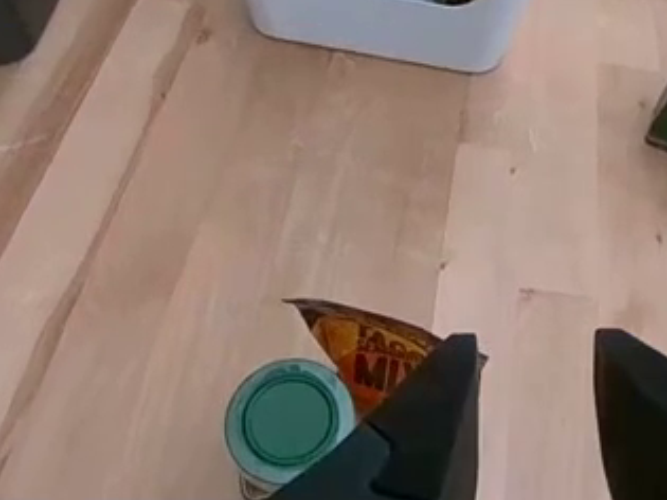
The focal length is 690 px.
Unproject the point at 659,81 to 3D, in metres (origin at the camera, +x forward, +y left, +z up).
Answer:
(0.466, -0.237, 0.124)

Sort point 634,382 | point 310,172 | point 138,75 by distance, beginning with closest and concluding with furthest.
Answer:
point 634,382 < point 310,172 < point 138,75

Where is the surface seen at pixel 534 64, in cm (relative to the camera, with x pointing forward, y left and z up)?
(47.5, -14.4, 13.4)

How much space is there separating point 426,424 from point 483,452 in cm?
28.7

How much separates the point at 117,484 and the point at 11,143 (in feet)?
0.714

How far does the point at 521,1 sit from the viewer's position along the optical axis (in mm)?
410

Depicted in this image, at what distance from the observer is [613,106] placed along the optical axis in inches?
17.87

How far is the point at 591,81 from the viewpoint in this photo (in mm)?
467

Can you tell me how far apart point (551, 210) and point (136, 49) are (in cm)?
29.2

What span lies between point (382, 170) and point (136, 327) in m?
0.165

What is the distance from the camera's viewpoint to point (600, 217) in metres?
0.409

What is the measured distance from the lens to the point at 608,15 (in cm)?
50.2

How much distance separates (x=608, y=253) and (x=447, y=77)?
166mm

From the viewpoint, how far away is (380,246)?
0.401m

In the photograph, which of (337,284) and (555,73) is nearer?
(337,284)

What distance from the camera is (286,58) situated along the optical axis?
0.476 m

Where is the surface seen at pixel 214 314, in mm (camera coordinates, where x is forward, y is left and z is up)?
(382, 61, -34)

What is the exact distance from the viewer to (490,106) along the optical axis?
45.4cm

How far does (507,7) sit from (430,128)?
90mm

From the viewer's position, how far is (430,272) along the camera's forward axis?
392mm

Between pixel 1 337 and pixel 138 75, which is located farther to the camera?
pixel 138 75

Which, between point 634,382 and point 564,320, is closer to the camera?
point 634,382

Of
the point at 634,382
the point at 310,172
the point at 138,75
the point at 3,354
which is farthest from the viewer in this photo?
the point at 138,75
